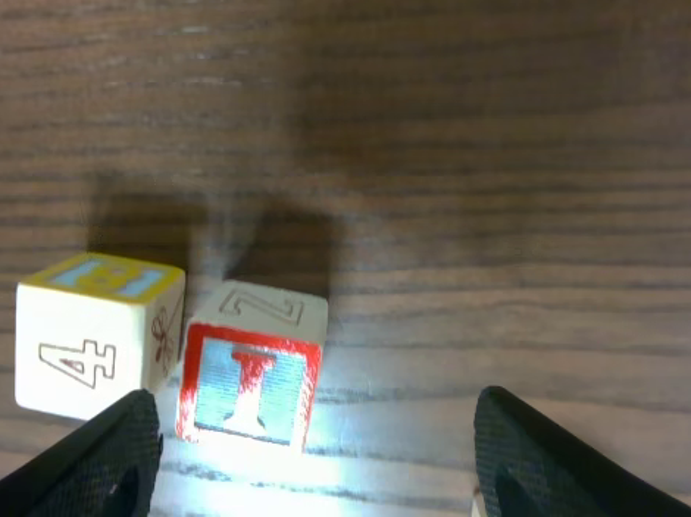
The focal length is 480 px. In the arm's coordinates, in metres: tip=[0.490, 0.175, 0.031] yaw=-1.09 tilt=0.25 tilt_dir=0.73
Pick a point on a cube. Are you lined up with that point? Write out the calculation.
Cube: at (258, 328)
Going straight down, the gripper lands at: (312, 401)
Offset right in the image ~ -0.012 m
Offset up in the image ~ 0.015 m
Image right, in the arm's axes = (cos(yaw), sin(yaw)) = (cos(-1.09), sin(-1.09)) = (0.462, -0.887)
Image up, in the arm's axes = (-sin(yaw), cos(yaw)) = (0.887, 0.462)
Move = offset right * image right + offset up * image up = -0.012 * (0.462, -0.887) + 0.015 * (0.887, 0.462) = (0.008, 0.018) m
New position = tip + move = (0.490, 0.175) + (0.008, 0.018) = (0.498, 0.193) m
Distance to move = sqrt(0.008**2 + 0.018**2) = 0.01970 m
Lined up (within 0.02 m)? 0.01970 < 0.02, so yes
